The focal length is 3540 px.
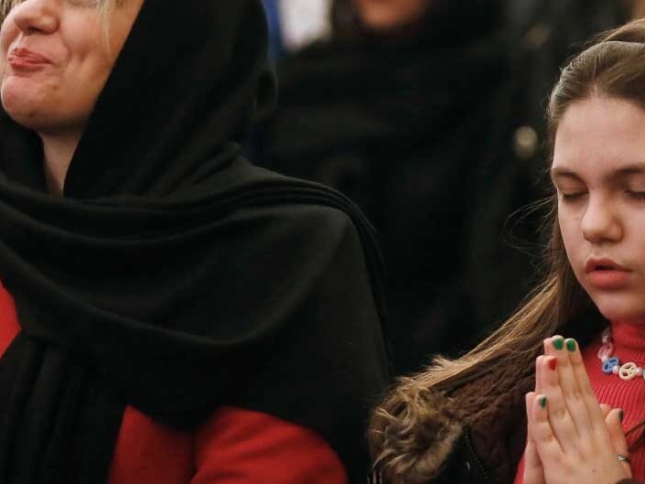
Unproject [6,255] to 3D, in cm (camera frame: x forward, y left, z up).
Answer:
(657, 59, -3)

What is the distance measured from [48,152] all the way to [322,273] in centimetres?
77

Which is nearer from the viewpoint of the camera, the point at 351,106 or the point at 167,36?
the point at 167,36

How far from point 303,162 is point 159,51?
5.15 m

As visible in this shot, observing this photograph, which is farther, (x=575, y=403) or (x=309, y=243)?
(x=309, y=243)

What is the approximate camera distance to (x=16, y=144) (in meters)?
6.99

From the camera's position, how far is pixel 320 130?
11934mm

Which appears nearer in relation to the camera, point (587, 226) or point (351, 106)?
point (587, 226)

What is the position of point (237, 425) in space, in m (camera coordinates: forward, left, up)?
(6.35, 0.15, -0.33)

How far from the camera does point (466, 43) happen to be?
1196 centimetres

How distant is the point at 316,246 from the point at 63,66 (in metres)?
0.62

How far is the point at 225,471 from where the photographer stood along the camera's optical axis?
6290mm

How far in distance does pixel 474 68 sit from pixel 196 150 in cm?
509

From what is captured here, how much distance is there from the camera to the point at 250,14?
6938 mm

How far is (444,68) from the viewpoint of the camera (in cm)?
1167

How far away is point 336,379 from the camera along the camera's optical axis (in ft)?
21.1

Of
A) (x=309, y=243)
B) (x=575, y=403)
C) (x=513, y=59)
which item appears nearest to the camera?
(x=575, y=403)

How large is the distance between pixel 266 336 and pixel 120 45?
75 cm

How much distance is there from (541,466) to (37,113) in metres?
1.58

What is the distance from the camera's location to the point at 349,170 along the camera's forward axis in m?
11.5

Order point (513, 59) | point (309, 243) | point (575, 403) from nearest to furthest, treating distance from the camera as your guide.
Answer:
1. point (575, 403)
2. point (309, 243)
3. point (513, 59)

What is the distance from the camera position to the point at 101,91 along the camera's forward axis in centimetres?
674

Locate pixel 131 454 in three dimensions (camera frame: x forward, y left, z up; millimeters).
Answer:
(6374, 344, -382)
